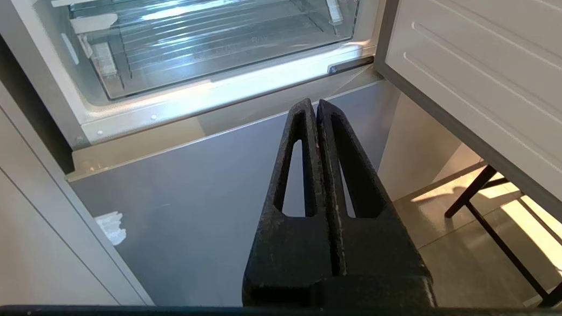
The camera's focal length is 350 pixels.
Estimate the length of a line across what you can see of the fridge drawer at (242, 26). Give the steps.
Physical size ≈ 44.1 cm
Edge pixels: (86, 52), (358, 8)
Size in pixels = sqrt((358 - 86)^2 + (52 - 8)^2) = 276 px
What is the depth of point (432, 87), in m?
0.518
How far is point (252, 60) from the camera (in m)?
0.592
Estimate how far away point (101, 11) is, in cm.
44.4
